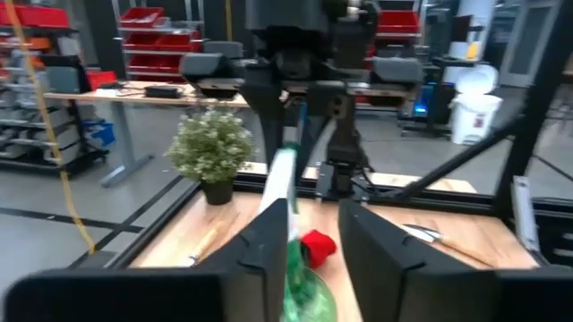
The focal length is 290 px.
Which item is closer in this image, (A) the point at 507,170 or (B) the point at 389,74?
(B) the point at 389,74

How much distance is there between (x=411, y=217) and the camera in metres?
0.65

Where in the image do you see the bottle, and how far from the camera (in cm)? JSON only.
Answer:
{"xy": [300, 291], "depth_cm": 21.2}

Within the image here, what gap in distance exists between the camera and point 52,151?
8.249ft

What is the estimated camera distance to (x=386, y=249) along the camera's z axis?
6.6 centimetres

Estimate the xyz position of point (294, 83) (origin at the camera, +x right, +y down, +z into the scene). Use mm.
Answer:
(4, -63, 229)

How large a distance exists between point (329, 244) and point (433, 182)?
1.021ft

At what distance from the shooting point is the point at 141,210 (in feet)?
7.17

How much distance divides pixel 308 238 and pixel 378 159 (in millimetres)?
2802

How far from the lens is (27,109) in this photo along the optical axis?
2395 mm

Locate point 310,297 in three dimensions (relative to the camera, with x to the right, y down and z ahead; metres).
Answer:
(0.016, 0.098, 0.212)

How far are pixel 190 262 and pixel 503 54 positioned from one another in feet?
18.12

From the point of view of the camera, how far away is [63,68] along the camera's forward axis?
213.3cm

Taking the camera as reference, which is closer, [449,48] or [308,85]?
[308,85]

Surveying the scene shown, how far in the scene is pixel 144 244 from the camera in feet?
1.80

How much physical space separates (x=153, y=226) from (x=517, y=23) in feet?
18.41

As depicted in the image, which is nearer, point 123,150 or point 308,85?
point 308,85

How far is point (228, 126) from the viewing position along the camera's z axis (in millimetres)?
616
